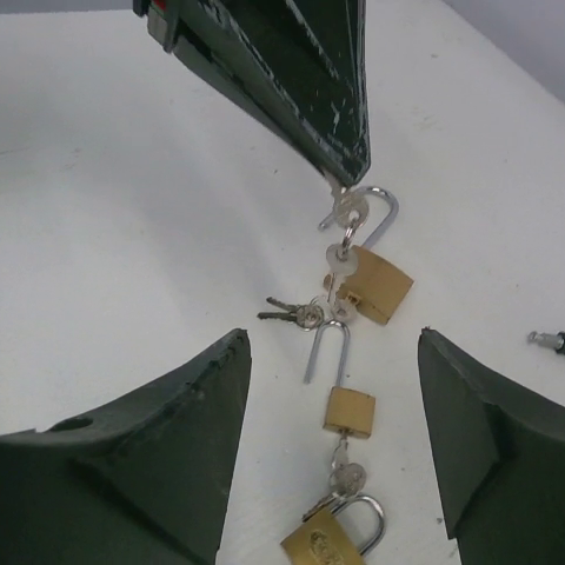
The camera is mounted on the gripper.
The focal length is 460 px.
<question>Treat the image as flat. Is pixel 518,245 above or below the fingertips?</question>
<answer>Above</answer>
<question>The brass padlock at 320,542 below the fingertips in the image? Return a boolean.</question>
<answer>True</answer>
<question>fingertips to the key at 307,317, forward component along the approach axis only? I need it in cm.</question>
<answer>11.1</answer>
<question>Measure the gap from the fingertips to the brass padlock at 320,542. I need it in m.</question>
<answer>0.151</answer>
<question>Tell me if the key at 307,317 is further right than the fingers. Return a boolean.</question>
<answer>False</answer>
